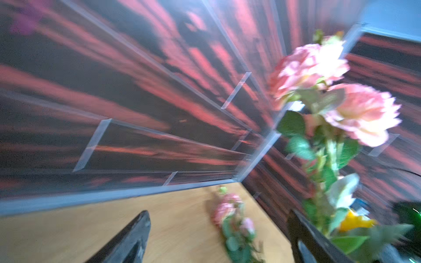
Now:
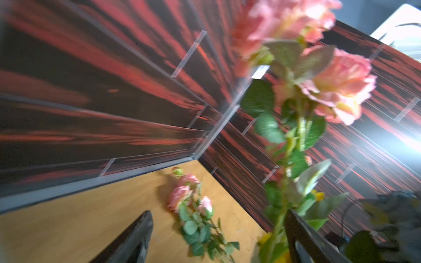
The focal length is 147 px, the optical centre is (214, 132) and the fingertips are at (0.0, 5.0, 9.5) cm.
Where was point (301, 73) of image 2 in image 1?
[323, 107]
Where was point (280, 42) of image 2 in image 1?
[302, 89]
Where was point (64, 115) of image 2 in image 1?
[153, 137]
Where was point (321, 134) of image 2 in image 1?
[353, 154]
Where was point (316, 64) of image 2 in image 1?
[333, 100]
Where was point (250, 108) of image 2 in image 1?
[285, 133]
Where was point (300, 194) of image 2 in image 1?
[332, 206]
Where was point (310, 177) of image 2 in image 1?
[341, 190]
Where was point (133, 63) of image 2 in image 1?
[196, 101]
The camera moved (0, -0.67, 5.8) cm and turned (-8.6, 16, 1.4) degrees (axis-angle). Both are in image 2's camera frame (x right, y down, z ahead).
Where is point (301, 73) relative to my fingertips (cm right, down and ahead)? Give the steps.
In image 1: (323, 107)
Lens distortion: small
Corrected for the turn = (323, 107) rotated by (8.6, -16, -1.4) degrees = (271, 87)
Shift in x = 271 − 301 = -30 px
Pixels from centre = 271 − 214 = 57 px
Depth = (focal length × move right − pixels from centre × move ahead) / shift = (147 × 0 − 57 × 5.8) / (-30) = (0 − 330.6) / (-30) = -330.6 / (-30) = 11.0 cm
Right of the camera ≈ 6.5 cm
Down from the camera ≈ -4.1 cm
From the fingertips = (right, down, depth) − fingertips = (6.5, -4.1, 11.0) − (0.0, 5.0, 9.5) = (6.5, -9.1, 1.5) cm
Between the fingers? no
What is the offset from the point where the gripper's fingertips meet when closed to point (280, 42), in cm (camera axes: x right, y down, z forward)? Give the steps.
In image 1: (302, 89)
Lens distortion: small, but non-square pixels can throw off triangulation
Depth ≈ 9.9 cm
Right of the camera ≈ 4.4 cm
Down from the camera ≈ -5.7 cm
From the fingertips = (right, down, depth) − fingertips = (4.4, -5.7, 9.9) − (0.0, 5.0, 9.5) = (4.4, -10.7, 0.4) cm
Between the fingers? no
